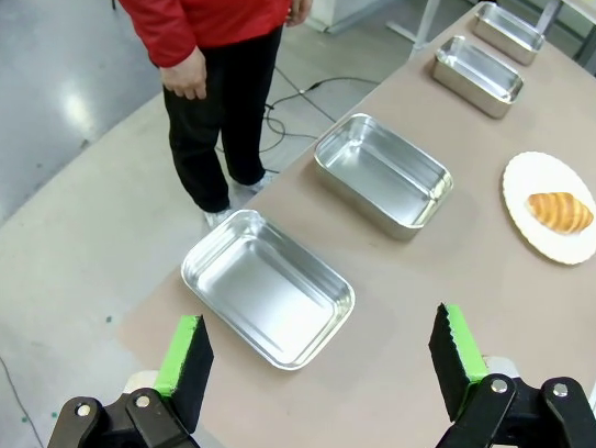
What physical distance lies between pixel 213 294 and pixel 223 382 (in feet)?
0.364

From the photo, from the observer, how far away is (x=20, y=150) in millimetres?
1644

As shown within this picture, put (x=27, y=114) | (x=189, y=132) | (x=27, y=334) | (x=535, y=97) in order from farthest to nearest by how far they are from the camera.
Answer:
(x=27, y=114), (x=27, y=334), (x=189, y=132), (x=535, y=97)

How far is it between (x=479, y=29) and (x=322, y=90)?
1183 millimetres

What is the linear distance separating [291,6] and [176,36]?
30.5 centimetres

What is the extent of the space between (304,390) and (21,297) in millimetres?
1433

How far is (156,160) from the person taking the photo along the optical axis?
167.2 centimetres

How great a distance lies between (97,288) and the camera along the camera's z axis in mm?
1385

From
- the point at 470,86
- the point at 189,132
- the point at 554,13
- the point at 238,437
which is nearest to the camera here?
the point at 238,437

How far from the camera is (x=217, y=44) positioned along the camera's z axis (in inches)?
30.30

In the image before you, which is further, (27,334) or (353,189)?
(27,334)

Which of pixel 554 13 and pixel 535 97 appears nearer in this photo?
pixel 535 97

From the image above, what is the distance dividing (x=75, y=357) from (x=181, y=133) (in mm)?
916

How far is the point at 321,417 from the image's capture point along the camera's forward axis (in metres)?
0.433

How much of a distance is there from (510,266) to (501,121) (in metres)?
0.312

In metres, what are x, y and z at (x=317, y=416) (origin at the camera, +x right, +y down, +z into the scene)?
(0.024, 0.227, 0.433)

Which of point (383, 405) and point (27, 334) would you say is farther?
point (27, 334)

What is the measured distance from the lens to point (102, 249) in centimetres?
146.2

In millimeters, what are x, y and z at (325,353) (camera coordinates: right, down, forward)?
(34, 158, 470)

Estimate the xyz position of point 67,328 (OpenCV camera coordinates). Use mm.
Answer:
(-868, 401, 1297)

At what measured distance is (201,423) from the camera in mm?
415

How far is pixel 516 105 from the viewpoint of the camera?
725mm

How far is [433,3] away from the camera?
137.0 centimetres
